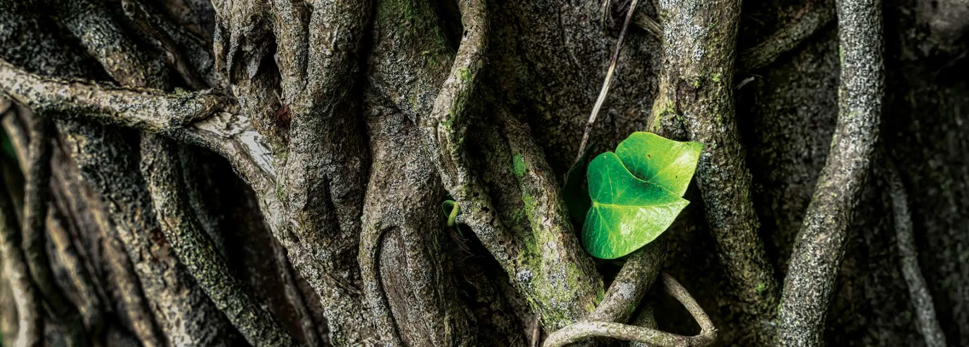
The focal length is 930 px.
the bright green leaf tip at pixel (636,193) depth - 35.8cm
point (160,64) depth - 42.6cm
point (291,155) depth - 37.1cm
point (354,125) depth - 38.0cm
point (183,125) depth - 40.1cm
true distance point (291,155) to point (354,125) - 2.8cm
